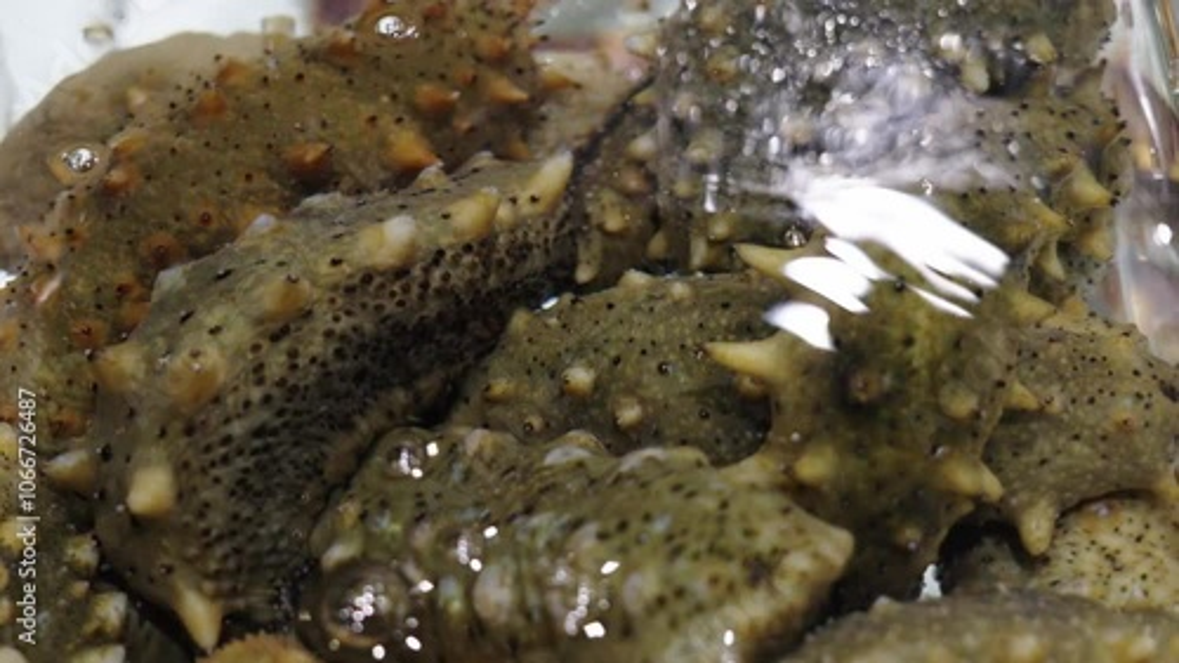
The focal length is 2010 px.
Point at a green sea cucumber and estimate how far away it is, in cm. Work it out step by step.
Location: (564, 555)
Edge pixels: (314, 546), (847, 555)
Span in the image = √((847 - 314)² + (555 - 546)²) = 533 px
True span ≈ 10.0 cm
Depth = focal length · true span / span in the image = 2010 · 10.0 / 533 = 37.7 cm
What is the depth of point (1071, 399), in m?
0.42
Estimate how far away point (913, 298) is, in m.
0.39
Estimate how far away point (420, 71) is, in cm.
46.9
